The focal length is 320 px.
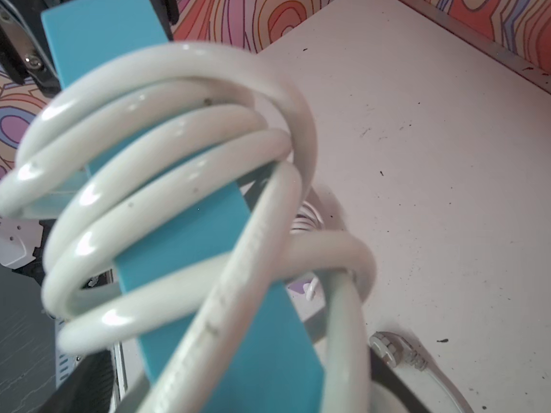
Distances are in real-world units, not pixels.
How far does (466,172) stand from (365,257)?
454 mm

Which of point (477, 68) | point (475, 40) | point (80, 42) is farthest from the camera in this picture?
point (475, 40)

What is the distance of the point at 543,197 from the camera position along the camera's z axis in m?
0.437

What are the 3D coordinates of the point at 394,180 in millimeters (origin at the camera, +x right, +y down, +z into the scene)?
(165, -37, 492)

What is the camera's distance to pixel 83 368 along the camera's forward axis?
7.9 centimetres

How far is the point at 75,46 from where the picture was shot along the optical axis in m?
0.088

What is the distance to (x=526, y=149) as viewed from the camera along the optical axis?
1.523ft

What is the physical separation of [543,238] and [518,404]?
0.555 ft

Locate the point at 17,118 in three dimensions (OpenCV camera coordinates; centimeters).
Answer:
(-53.6, -16.9, 58.7)

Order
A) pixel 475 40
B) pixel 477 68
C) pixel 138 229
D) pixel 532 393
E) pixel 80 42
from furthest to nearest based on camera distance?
pixel 475 40 → pixel 477 68 → pixel 532 393 → pixel 80 42 → pixel 138 229

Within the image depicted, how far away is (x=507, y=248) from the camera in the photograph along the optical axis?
1.395ft

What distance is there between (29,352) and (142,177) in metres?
0.685

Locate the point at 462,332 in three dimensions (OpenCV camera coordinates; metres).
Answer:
(0.200, 0.127, 0.403)

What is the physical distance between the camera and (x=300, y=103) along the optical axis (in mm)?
86

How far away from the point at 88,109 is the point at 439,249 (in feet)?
1.477

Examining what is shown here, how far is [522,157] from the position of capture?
0.461 m

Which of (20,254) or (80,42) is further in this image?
(20,254)

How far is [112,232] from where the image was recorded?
6.4cm

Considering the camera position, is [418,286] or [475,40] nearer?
[418,286]

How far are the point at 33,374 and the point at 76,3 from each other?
0.648m

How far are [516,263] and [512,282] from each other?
0.074 feet

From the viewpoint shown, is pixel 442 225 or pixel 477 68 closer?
pixel 442 225

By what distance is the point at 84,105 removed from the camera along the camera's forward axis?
0.068 metres
